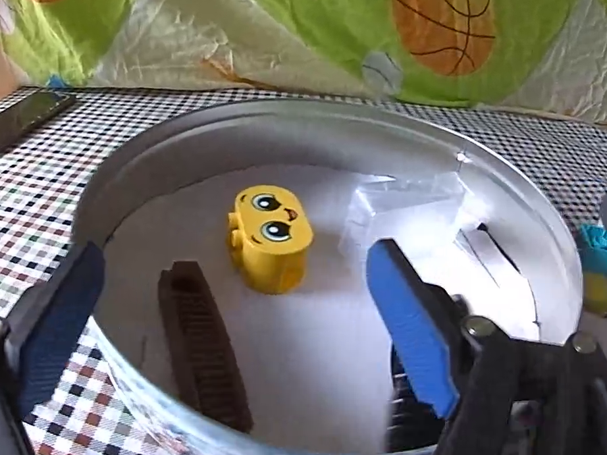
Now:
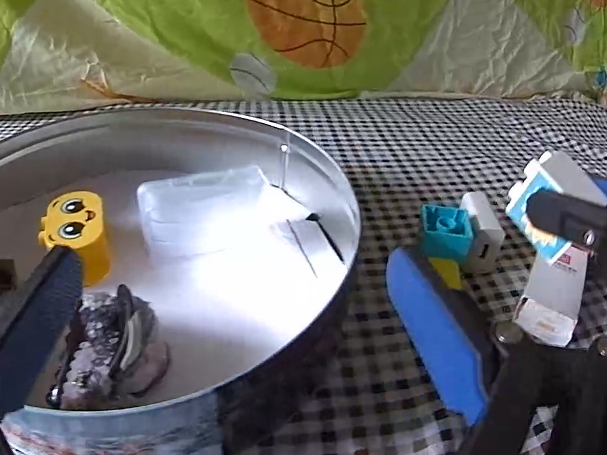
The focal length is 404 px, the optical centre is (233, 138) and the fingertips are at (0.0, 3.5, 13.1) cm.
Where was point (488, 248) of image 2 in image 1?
out of view
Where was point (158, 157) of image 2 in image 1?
[322, 153]
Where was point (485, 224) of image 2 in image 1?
out of view
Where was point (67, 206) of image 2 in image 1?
[259, 201]
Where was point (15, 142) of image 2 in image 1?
[181, 122]
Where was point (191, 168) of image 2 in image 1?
[356, 168]
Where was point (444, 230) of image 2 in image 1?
[599, 246]
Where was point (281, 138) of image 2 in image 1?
[458, 146]
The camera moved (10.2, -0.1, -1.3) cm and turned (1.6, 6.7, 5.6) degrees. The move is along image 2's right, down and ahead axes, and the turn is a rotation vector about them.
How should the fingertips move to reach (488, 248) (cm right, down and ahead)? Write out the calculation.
Same point in image 1: out of view, so can't triangulate
Estimated depth ≈ 22.0 cm
Right of the camera ≈ 16.9 cm
Down from the camera ≈ 7.3 cm
From the fingertips = (right, down, depth) - fingertips = (16.9, 7.3, 22.0) - (0.0, 3.5, 13.1) = (16.9, 3.8, 8.9) cm
Is that point where the fingertips would close? no
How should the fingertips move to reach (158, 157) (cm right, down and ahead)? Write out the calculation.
Same point in image 1: (322, 153)
Lens distortion: small
With the camera's turn undone = (322, 153) rotated by (-1.6, -6.7, -5.6) degrees = (275, 158)
Parallax in x = 275 - 158 = 117 px
Pixels from centre = 275 - 233 = 42 px
Depth = (focal length × move right - pixels from centre × move ahead) / parallax = (404 × 10.2 - 42 × (-1.3)) / 117 = (4120.8 - (-54.6)) / 117 = 4175.4 / 117 = 35.7 cm
Right of the camera = (x - centre x) × depth / focal length = (158 - 233) × 35.7 / 404 = -6.6 cm
Down from the camera = (y - centre y) × depth / focal length = (157 - 138) × 35.7 / 404 = 1.7 cm
From the fingertips = (right, down, depth) - fingertips = (-6.6, 1.7, 35.7) - (0.0, 3.5, 13.1) = (-6.6, -1.8, 22.6) cm
Is that point where the fingertips would close? no
